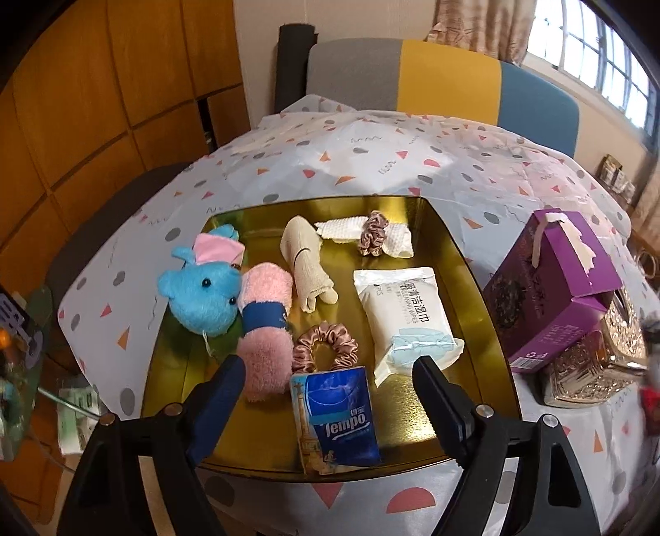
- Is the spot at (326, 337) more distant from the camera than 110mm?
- Yes.
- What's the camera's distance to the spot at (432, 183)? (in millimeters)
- About 412mm.
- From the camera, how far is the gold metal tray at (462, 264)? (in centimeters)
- About 22cm.
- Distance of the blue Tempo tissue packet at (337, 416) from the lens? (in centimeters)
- About 15cm.
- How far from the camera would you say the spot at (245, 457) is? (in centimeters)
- About 16cm.
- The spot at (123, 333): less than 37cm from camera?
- Yes.
